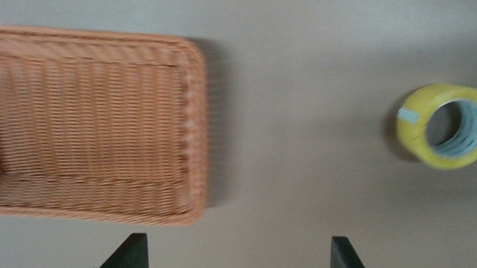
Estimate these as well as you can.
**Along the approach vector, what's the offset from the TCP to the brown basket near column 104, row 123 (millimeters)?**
About 278 millimeters.

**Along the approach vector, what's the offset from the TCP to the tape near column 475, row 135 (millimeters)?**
About 242 millimeters.

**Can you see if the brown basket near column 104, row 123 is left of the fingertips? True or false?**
true

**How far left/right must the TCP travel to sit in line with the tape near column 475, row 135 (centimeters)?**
My estimate is 29.2 centimeters to the right.

